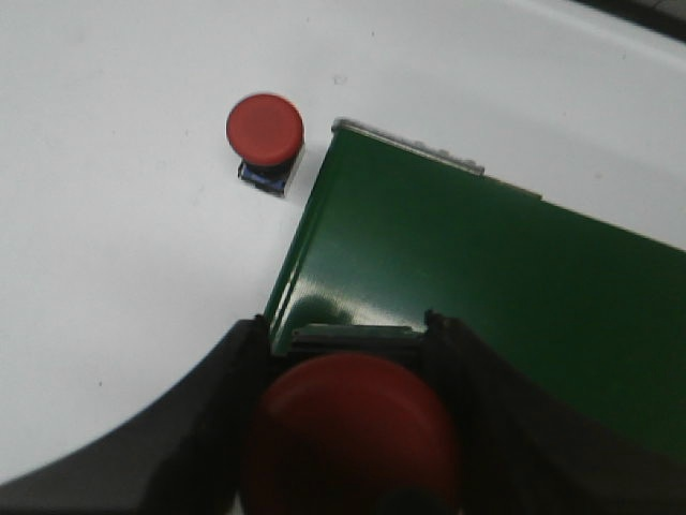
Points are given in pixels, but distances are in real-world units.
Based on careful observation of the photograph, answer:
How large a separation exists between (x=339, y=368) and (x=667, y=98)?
35.9cm

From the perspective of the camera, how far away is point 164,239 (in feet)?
1.050

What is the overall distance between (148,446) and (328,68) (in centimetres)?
30.6

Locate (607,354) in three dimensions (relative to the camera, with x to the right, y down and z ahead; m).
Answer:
(0.129, 0.059, 0.260)

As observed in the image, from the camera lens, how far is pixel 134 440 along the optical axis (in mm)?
73

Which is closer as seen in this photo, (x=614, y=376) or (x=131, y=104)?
(x=614, y=376)

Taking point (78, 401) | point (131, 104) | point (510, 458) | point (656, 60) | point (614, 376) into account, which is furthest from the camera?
point (656, 60)

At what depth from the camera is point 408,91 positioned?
345 mm

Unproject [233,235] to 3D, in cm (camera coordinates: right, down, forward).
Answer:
(-6.8, 0.1, 32.3)

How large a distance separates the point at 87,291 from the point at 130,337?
0.123 ft

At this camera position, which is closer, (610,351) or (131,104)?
(610,351)

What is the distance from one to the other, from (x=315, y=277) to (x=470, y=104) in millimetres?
170

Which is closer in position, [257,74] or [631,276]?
[631,276]

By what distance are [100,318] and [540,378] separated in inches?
9.67

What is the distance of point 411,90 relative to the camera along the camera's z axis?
13.60 inches

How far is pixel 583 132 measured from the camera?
1.145ft

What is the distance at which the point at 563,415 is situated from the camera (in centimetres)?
7.9

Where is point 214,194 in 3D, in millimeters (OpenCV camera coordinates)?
(-80, -24, 326)

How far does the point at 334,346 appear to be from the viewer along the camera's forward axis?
12.9cm

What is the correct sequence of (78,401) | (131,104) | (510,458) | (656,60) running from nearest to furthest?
(510,458)
(78,401)
(131,104)
(656,60)

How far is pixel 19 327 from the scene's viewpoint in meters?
0.308

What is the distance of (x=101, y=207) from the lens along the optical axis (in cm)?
32.1

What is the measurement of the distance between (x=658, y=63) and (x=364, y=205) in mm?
249
